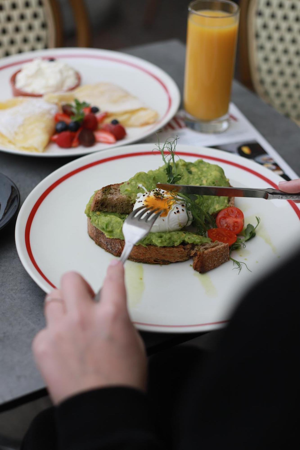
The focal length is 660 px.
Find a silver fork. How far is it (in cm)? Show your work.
Position in the image: (136, 230)
Endpoints: (94, 300), (150, 207)
Size in the image = √((150 - 94)² + (300 - 207)²) = 109 px
Actual size ≈ 9.3 cm
Depth = focal length × actual size / size in the image = 660 × 9.3 / 109 = 56.3 cm
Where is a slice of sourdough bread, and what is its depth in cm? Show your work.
Position in the image: (151, 251)
Endpoints: (91, 209), (219, 265)
Size in the image = √((219 - 91)² + (265 - 209)²) = 140 px
Actual size ≈ 12.5 cm
Depth = focal length × actual size / size in the image = 660 × 12.5 / 140 = 58.9 cm
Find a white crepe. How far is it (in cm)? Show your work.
Position in the image: (110, 103)
Endpoints: (45, 95), (157, 116)
Size in the image = √((157 - 45)² + (116 - 95)²) = 114 px
Actual size ≈ 14.4 cm
Depth = focal length × actual size / size in the image = 660 × 14.4 / 114 = 83.4 cm
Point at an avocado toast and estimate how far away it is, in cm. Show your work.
Position in the image: (165, 240)
Endpoints: (86, 214), (232, 205)
Size in the image = √((232 - 86)² + (214 - 205)²) = 146 px
Actual size ≈ 13.4 cm
Depth = focal length × actual size / size in the image = 660 × 13.4 / 146 = 60.6 cm
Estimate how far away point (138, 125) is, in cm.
79.3
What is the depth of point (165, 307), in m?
0.543
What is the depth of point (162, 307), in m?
0.543
